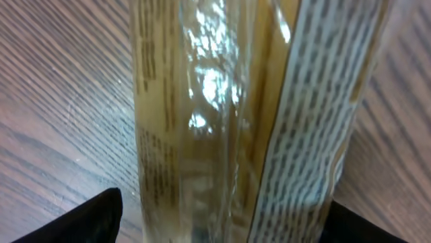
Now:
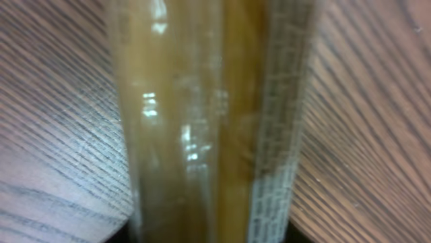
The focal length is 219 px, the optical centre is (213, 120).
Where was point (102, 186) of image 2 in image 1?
[88, 145]
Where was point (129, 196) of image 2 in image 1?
[112, 158]
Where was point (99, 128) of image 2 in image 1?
[84, 89]
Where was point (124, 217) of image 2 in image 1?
[109, 176]
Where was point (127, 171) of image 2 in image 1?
[110, 135]
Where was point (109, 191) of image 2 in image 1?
[95, 151]
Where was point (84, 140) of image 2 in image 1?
[72, 100]
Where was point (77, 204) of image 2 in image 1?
[69, 158]
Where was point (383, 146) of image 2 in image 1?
[390, 149]
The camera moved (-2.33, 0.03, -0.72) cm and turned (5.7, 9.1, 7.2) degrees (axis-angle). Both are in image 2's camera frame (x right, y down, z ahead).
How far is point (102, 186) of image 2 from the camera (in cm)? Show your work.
Match in image 1: (88, 145)
Lens distortion: small
With the camera's turn undone = (88, 145) rotated by (-5.7, -9.1, -7.2) degrees = (40, 192)
Shift in x = 40 − 102 = -62 px
Pixels from centre = 40 − 213 = -173 px
Depth = (focal length × move right − pixels from centre × move ahead) ÷ shift = (219 × (-2.33) − (-173) × (-0.72)) ÷ (-62) = (-510.27 − 124.56) ÷ (-62) = -634.83 ÷ (-62) = 10.2 cm
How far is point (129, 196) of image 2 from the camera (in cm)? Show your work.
Match in image 1: (112, 158)
Lens distortion: small
With the camera's turn undone = (112, 158) rotated by (-5.7, -9.1, -7.2) degrees = (71, 202)
Shift in x = 71 − 129 = -58 px
Pixels from centre = 71 − 213 = -142 px
Depth = (focal length × move right − pixels from centre × move ahead) ÷ shift = (219 × (-2.33) − (-142) × (-0.72)) ÷ (-58) = (-510.27 − 102.24) ÷ (-58) = -612.51 ÷ (-58) = 10.6 cm
